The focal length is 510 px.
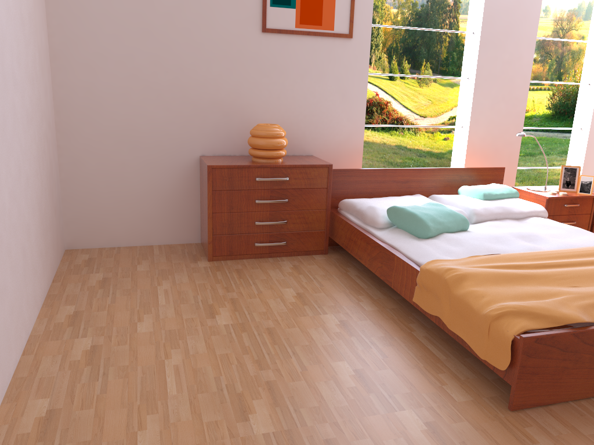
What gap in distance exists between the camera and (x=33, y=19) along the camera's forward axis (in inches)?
104

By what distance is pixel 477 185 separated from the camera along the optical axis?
3694 millimetres

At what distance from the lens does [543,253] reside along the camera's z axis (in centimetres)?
256

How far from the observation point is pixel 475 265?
94.2 inches

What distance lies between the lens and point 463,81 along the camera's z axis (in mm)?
4092

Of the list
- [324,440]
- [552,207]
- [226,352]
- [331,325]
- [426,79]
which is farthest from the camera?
[426,79]

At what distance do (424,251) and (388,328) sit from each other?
0.45 meters

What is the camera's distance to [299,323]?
97.8 inches

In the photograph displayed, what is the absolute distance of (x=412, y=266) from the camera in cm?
249

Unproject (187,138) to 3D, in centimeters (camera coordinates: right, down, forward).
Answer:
(-73, -56, 345)

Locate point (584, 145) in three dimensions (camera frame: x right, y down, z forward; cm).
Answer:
(248, -66, 444)

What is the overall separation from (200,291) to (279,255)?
74cm

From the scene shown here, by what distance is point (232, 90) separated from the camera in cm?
345

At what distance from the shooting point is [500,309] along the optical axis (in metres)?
1.93

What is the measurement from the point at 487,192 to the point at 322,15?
165 centimetres

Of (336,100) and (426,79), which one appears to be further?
(426,79)

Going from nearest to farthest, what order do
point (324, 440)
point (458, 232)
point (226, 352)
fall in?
point (324, 440), point (226, 352), point (458, 232)

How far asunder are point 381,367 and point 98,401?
1092 mm

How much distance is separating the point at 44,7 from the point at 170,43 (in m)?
0.73

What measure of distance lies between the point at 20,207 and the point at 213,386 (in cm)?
113

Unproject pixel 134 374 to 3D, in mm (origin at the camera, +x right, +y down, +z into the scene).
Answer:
(-632, 592, 1999)

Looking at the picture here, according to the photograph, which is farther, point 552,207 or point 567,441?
point 552,207

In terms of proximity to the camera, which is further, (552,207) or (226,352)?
(552,207)
